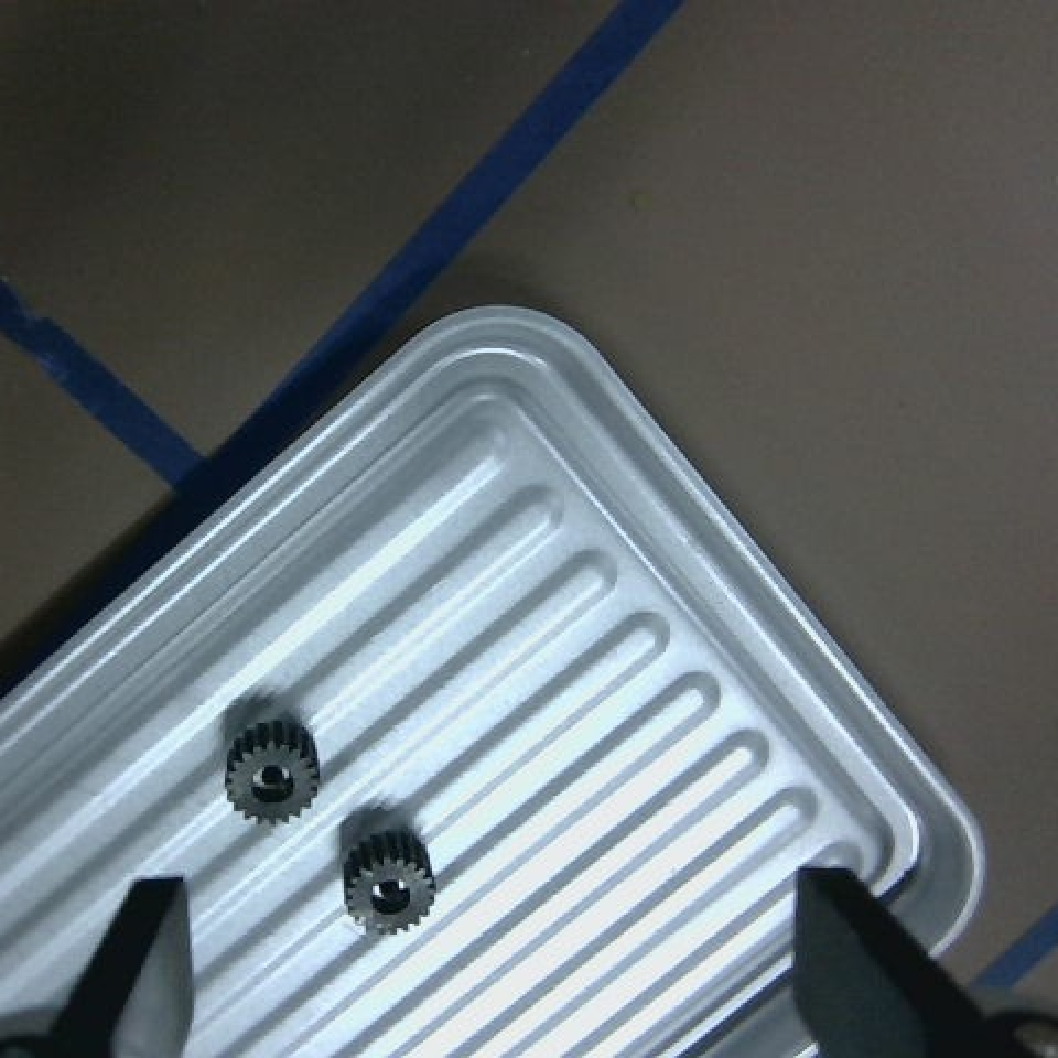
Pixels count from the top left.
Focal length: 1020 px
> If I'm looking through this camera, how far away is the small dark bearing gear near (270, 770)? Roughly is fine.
237 mm
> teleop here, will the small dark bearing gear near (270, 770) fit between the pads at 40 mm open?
yes
